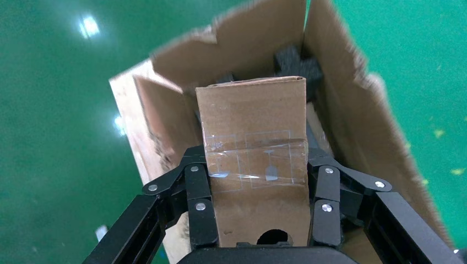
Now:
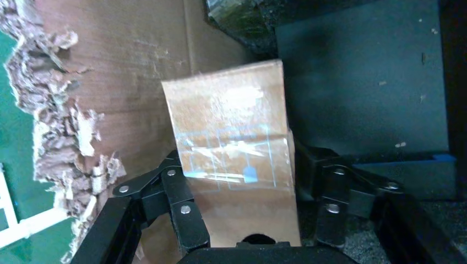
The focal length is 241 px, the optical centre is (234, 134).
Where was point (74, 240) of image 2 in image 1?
[174, 232]
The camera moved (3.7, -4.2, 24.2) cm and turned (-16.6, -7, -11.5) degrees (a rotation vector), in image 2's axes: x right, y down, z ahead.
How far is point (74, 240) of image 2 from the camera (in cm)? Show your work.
Match in image 1: (174, 232)
Lens distortion: small
With the camera's turn undone = (174, 232) rotated by (16.6, 7, 11.5) degrees = (197, 147)
Disparity in x = 197 − 74 = 123 px
Pixels from centre = 197 − 234 = -37 px
Depth = (focal length × move right − pixels from centre × move ahead) / disparity = (241 × 3.7 − (-37) × 24.2) / 123 = (891.7 − (-895.4)) / 123 = 1787.1 / 123 = 14.5 cm
